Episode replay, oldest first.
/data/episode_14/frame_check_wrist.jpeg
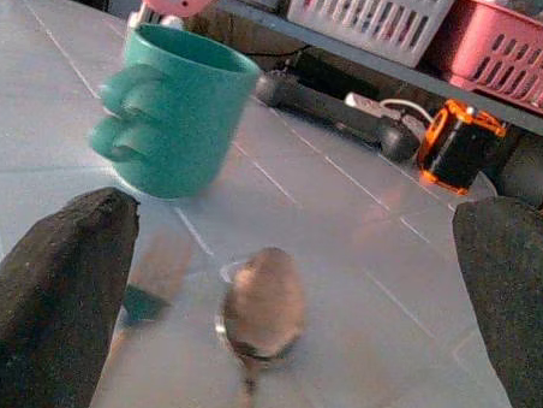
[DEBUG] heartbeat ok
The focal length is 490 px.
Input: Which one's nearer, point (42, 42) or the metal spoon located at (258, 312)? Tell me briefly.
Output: The metal spoon located at (258, 312), I think.
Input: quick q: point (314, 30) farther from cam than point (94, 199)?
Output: yep
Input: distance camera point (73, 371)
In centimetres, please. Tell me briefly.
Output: Close to 7cm.
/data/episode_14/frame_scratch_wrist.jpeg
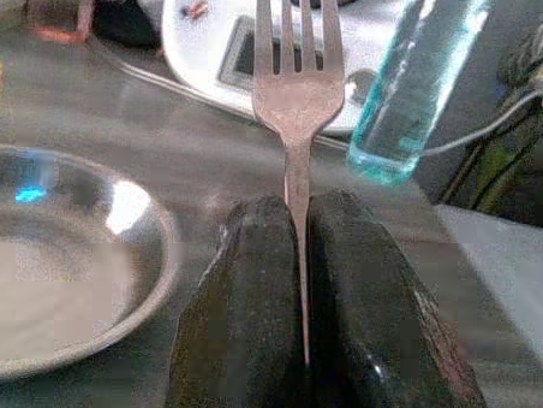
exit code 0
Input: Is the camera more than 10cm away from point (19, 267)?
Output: yep
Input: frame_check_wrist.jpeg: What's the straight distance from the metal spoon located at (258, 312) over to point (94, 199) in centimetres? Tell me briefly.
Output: 15cm
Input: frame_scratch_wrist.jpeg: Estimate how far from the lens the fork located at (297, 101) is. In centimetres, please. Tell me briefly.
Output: Estimated at 12cm.
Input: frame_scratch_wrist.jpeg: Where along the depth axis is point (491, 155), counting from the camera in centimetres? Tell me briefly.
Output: About 76cm from the camera.
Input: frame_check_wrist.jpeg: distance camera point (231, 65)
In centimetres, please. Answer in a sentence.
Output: I'd say 32cm.
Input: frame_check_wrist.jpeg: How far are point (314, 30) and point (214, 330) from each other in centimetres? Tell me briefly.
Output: Approximately 60cm.
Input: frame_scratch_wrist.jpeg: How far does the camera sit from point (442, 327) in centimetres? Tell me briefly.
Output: Roughly 6cm from the viewpoint.
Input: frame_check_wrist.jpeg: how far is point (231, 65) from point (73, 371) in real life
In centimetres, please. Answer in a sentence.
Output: It's about 28cm.
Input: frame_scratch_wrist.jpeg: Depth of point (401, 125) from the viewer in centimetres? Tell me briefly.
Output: Maybe 47cm.
